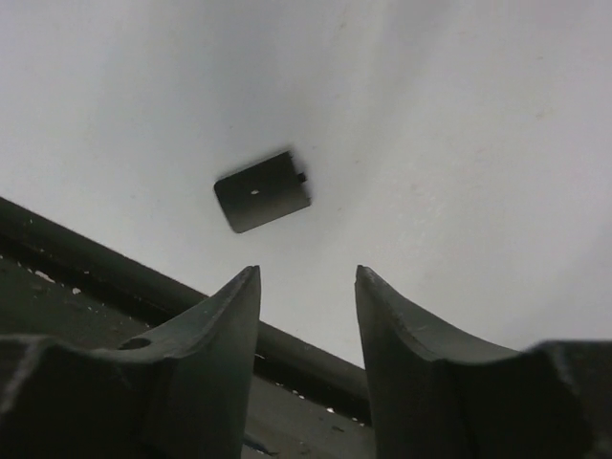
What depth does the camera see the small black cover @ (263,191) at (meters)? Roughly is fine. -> In this image, the depth of the small black cover @ (263,191) is roughly 0.25 meters.
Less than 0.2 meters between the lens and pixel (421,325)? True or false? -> True
